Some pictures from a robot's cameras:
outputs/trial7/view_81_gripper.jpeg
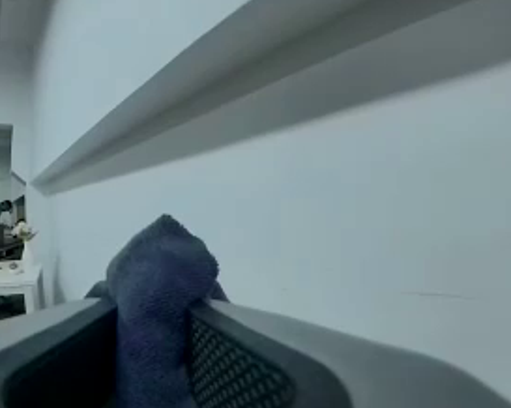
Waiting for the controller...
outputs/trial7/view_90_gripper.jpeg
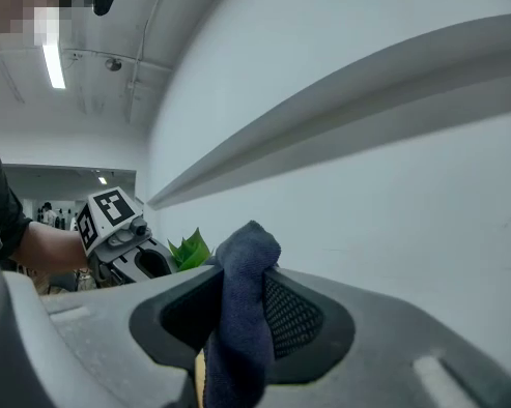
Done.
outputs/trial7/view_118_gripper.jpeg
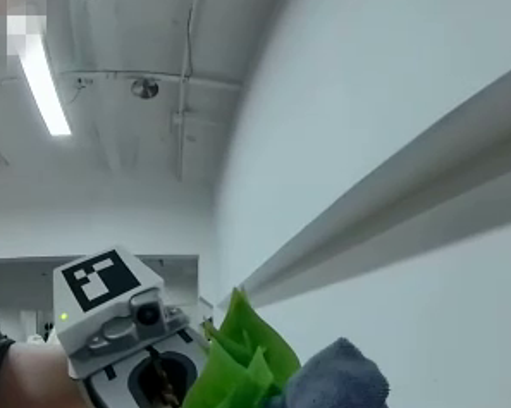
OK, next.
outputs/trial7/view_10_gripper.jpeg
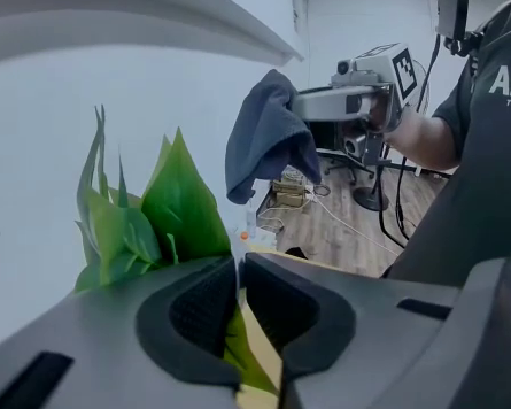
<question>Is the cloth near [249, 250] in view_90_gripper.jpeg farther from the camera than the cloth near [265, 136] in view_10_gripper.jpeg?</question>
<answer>no</answer>
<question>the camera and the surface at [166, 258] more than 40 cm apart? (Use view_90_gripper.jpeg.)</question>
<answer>no</answer>
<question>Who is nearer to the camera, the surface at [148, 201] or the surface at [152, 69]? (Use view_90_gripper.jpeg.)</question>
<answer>the surface at [152, 69]</answer>
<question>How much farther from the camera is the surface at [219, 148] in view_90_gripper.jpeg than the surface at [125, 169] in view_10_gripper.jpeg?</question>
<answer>24.3 cm</answer>
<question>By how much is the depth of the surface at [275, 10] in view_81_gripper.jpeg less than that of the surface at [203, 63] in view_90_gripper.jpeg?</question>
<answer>35.7 cm</answer>
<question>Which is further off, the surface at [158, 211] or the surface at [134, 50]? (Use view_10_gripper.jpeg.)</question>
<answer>the surface at [134, 50]</answer>
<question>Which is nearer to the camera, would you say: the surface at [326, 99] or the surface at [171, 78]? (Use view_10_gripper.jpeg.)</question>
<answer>the surface at [326, 99]</answer>
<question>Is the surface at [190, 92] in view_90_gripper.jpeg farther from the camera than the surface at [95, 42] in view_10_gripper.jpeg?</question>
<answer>yes</answer>
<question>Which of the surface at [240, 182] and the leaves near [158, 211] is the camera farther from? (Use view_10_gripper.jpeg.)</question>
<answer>the surface at [240, 182]</answer>
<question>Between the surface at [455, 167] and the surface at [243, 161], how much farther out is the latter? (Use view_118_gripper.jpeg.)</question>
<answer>127.1 cm</answer>
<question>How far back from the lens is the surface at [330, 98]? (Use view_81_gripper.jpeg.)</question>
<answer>46.4 cm</answer>
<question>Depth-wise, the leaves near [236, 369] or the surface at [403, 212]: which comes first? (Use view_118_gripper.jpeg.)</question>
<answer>the leaves near [236, 369]</answer>
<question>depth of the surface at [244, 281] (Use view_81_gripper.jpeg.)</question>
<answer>62.3 cm</answer>
